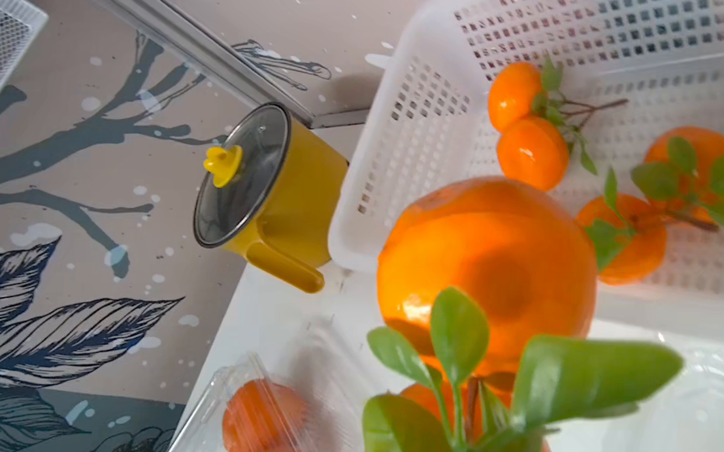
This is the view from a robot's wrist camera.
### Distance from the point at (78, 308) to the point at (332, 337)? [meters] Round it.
~0.36 meters

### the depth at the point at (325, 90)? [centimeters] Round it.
Roughly 71 centimeters from the viewpoint.

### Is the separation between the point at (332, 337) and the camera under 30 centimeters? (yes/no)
no

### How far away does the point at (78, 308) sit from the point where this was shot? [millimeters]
Somewhere near 669 millimeters.

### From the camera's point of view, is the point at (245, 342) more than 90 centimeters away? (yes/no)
no

